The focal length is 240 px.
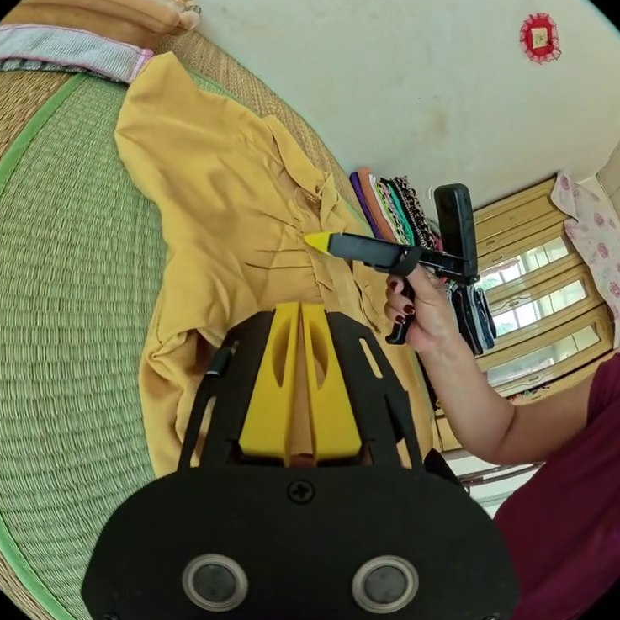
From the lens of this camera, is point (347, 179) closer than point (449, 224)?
No

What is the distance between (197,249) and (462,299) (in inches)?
64.58

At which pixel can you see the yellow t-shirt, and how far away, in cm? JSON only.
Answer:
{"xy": [222, 181], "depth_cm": 20.6}

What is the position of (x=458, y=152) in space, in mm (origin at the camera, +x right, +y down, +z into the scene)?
(829, -866, 987)

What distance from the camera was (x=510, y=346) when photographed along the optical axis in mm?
1576

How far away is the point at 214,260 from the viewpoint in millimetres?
127

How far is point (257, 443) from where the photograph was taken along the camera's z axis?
0.061m

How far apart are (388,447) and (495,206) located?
7.969 ft

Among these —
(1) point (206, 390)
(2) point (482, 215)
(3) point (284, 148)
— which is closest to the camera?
(1) point (206, 390)

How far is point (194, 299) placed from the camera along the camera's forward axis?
0.116 m

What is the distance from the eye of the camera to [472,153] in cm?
99.7

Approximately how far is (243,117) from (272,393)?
1.251 feet

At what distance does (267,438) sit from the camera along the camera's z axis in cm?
6.3

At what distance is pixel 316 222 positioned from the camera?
1.277 ft

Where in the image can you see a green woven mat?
(54,281)

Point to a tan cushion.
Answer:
(103,3)

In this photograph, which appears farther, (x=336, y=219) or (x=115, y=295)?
(x=336, y=219)

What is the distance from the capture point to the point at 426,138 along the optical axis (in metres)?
0.868

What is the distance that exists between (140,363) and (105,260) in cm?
6.6

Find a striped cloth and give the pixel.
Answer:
(54,50)

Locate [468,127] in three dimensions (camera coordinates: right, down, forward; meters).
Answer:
(0.792, -0.896, 0.799)
